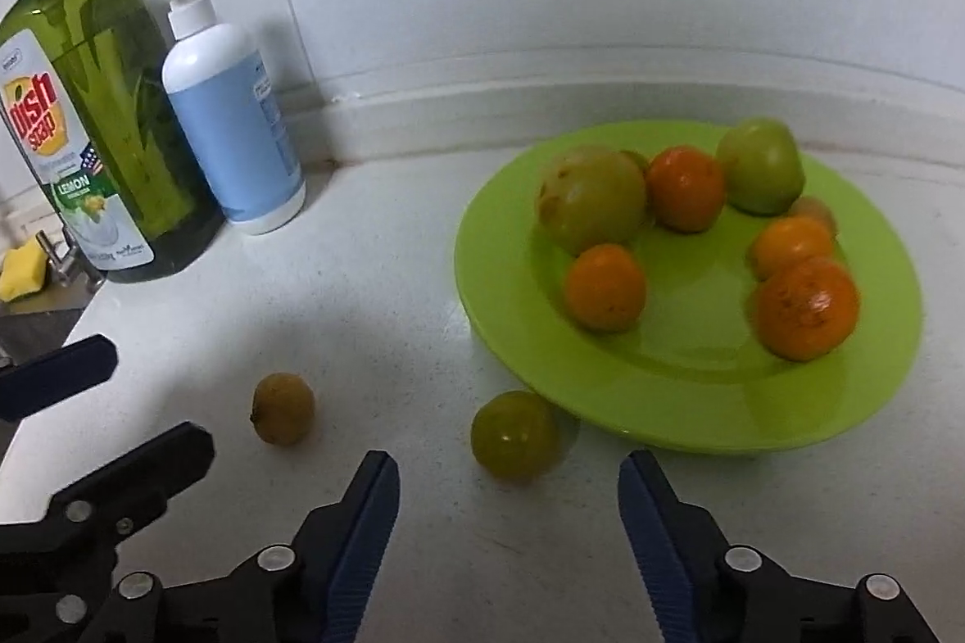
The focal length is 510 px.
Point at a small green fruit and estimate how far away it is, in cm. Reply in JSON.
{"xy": [514, 436], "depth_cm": 15.5}
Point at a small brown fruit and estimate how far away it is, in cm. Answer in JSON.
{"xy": [283, 408], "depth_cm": 17.6}
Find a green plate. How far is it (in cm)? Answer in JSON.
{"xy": [878, 383], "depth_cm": 15.0}
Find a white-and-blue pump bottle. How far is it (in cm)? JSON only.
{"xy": [230, 130], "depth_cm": 23.9}
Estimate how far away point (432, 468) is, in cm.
17.6
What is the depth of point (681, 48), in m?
0.28
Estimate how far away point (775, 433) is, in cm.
14.6
